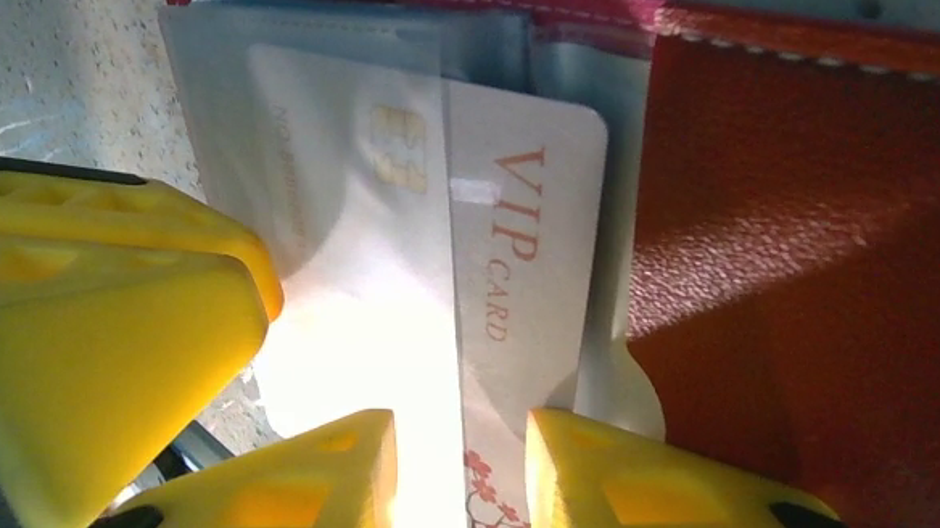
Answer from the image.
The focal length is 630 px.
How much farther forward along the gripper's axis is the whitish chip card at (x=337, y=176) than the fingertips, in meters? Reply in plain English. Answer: Roughly 0.018 m ahead of the tips.
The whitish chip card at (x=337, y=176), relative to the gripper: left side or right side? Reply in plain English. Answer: Looks like left.
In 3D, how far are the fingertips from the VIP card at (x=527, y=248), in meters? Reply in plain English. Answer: 0.034 m away.
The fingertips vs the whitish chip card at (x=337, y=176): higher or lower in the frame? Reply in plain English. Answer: In the frame, the fingertips appear lower than the whitish chip card at (x=337, y=176).
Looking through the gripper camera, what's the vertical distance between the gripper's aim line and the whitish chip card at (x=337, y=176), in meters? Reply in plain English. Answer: Just 0.035 m up.
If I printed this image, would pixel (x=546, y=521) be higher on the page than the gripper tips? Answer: No.
